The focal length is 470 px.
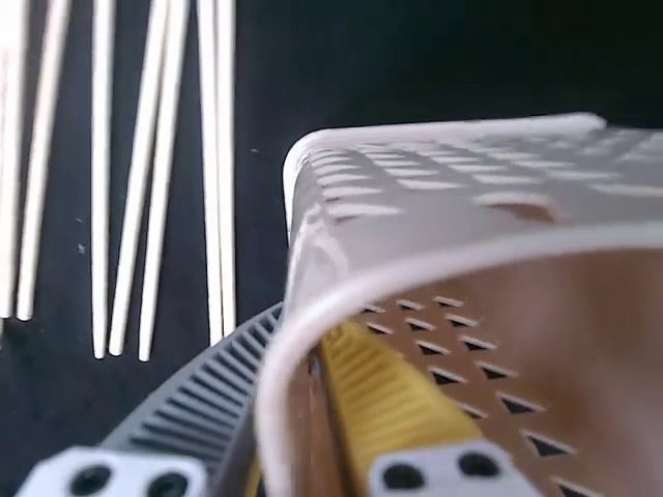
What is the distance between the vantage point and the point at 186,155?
0.21 meters

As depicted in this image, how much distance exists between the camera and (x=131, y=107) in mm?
201

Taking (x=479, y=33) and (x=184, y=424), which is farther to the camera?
(x=479, y=33)

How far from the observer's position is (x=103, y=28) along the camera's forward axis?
0.19 m

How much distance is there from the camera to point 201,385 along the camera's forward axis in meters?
0.10

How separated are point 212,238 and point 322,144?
67 millimetres

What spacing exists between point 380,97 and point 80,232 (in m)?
0.15

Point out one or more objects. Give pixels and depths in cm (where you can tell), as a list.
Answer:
- basket wall (445, 186)
- chopsticks (156, 176): 21.0 cm

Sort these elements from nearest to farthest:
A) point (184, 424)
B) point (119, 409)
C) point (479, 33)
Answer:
point (184, 424), point (479, 33), point (119, 409)

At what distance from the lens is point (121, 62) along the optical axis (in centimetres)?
19.5

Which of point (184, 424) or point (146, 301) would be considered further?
point (146, 301)

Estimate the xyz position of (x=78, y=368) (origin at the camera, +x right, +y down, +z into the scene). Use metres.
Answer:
(-0.124, 0.065, 0.243)

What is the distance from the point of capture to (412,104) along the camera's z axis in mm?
202

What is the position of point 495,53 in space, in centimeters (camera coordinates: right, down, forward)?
(7.2, -7.8, 19.5)

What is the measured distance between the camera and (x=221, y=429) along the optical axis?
8.5 centimetres

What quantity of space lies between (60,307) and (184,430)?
0.18 m

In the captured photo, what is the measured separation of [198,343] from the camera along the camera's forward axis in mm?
239

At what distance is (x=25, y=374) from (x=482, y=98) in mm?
260
